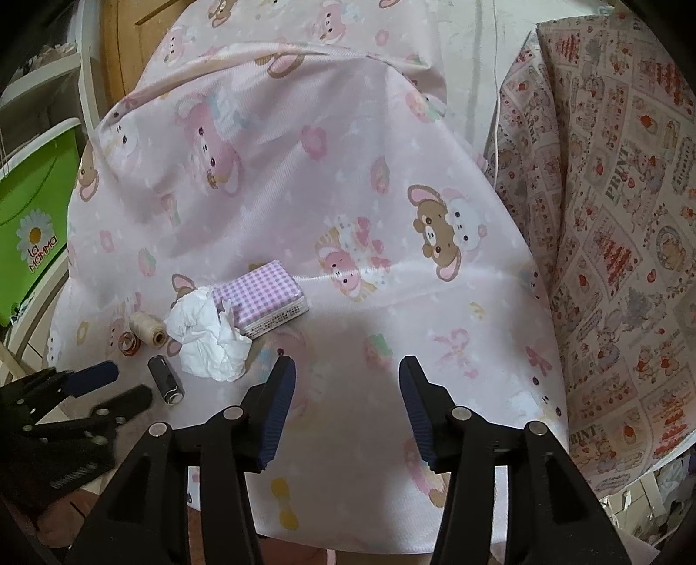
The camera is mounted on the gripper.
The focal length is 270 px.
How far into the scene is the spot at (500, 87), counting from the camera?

24 cm

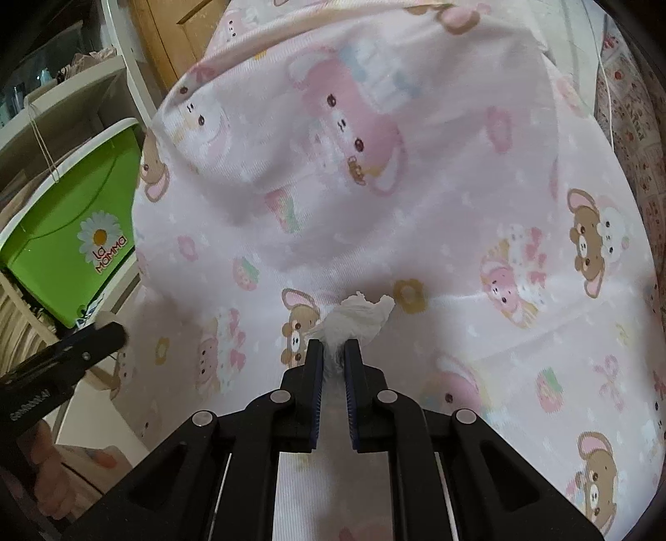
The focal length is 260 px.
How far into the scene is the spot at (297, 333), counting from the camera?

21 cm

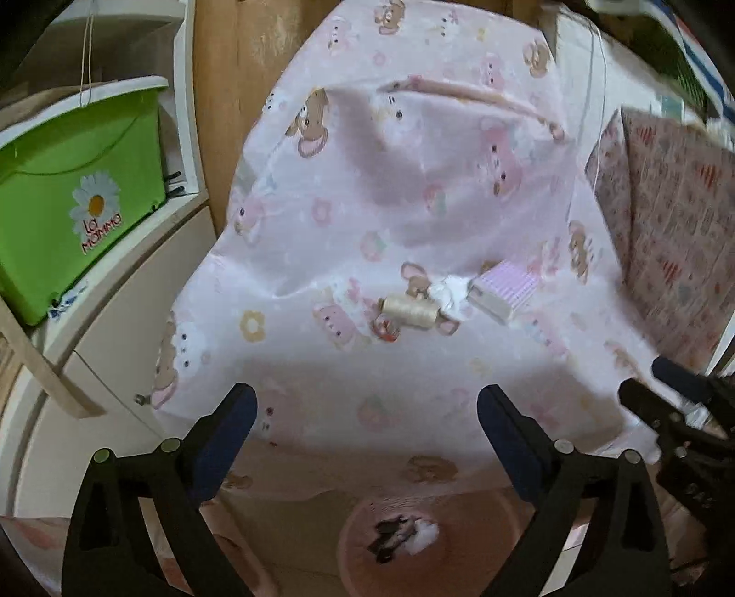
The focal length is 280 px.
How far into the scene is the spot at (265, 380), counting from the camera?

20 cm

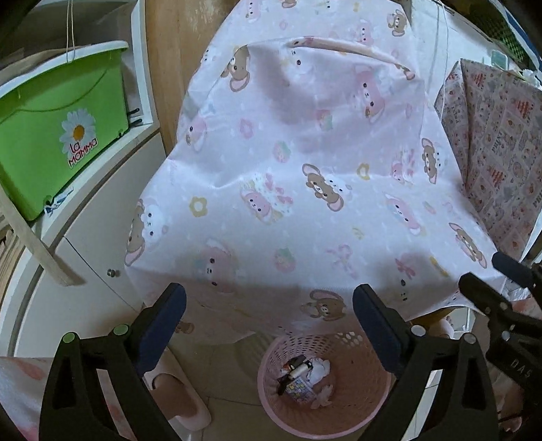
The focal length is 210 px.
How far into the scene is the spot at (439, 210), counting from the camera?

28 cm

